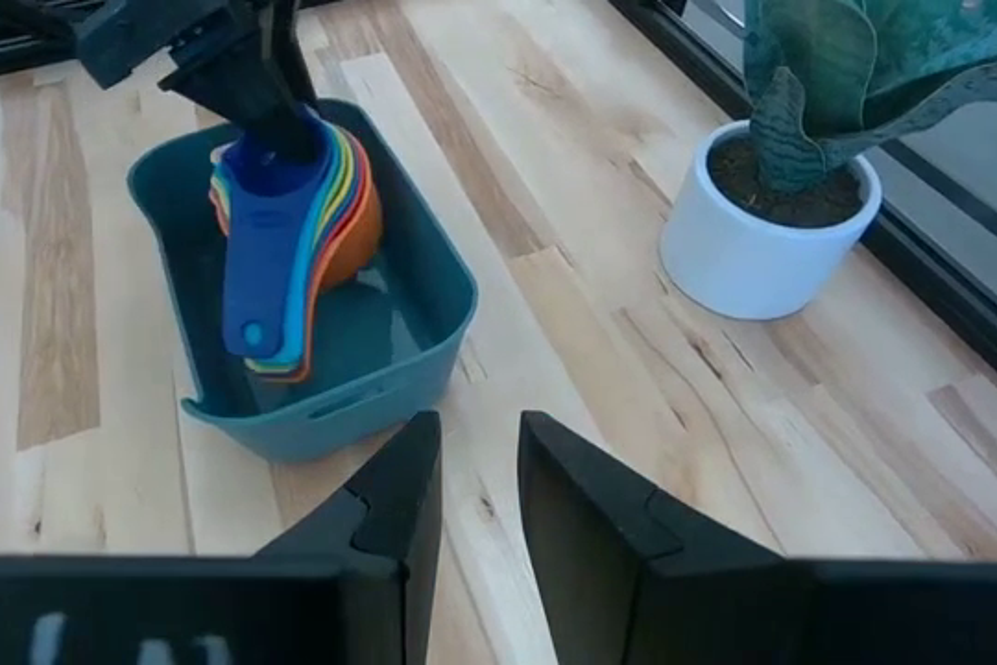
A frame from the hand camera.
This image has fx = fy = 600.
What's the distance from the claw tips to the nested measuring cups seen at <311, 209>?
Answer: 0.220 m.
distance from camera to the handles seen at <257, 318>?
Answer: 0.290 m.
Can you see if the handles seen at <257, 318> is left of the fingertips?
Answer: Yep.
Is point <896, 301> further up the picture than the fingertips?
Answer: Yep.
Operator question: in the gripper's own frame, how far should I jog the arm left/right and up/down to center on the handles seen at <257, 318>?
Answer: 0.092 m left, then 0.038 m down.
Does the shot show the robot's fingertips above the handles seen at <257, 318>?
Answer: Nope.
